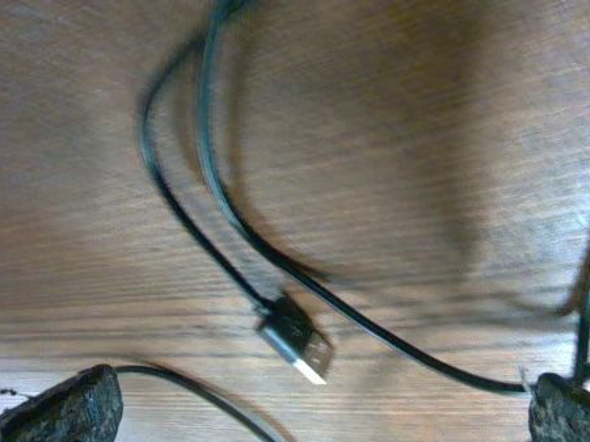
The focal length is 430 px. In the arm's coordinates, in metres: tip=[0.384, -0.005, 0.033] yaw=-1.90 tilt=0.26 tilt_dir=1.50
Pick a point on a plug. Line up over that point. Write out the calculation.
Plug: at (287, 329)
Spot straight below the gripper: (362, 290)
Gap right in the picture ≈ -0.022 m
Gap up in the picture ≈ -0.014 m
Picture right, in the arm's axes = (cos(yaw), sin(yaw)) = (cos(-1.90), sin(-1.90)) = (-0.323, -0.946)
Picture up, in the arm's axes = (-sin(yaw), cos(yaw)) = (0.946, -0.323)
Move = gap right * picture right + gap up * picture up = -0.022 * (-0.323, -0.946) + (-0.014) * (0.946, -0.323) = (-0.006, 0.025) m
Target = tip + move = (0.384, -0.005) + (-0.006, 0.025) = (0.378, 0.020) m
Length of the move = sqrt((-0.006)^2 + 0.025^2) = 0.026 m
Lined up before moving (within 0.02 m)? 0.026 >= 0.02, so no
